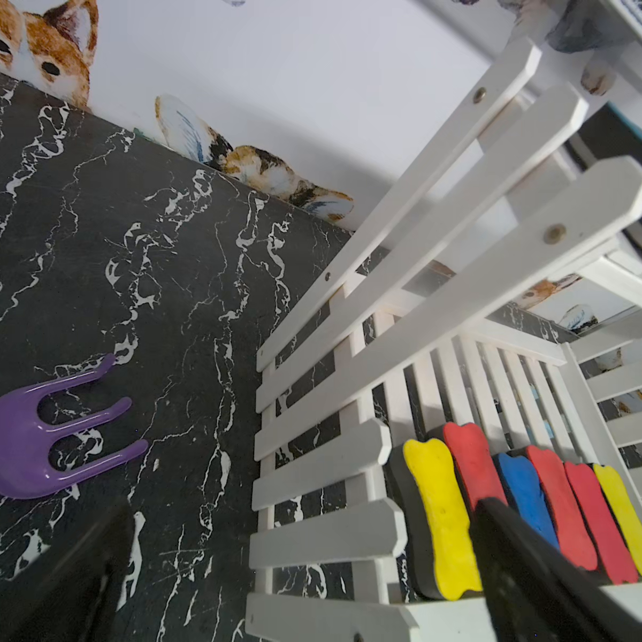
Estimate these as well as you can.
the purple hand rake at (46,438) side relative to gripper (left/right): left
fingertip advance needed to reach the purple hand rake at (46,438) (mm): 120
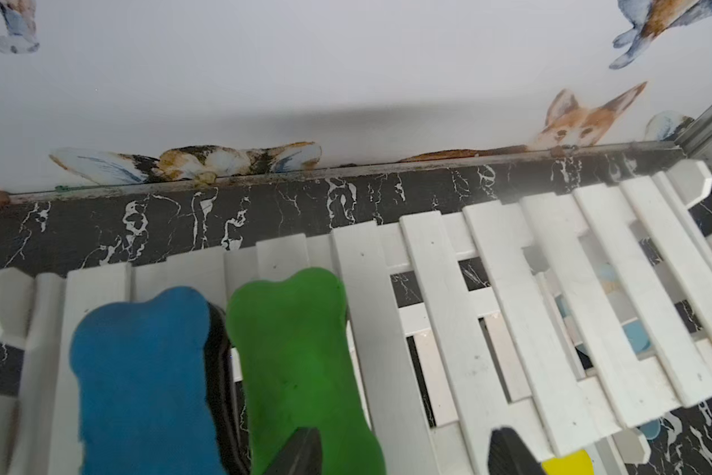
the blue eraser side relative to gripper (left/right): left
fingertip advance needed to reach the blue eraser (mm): 8
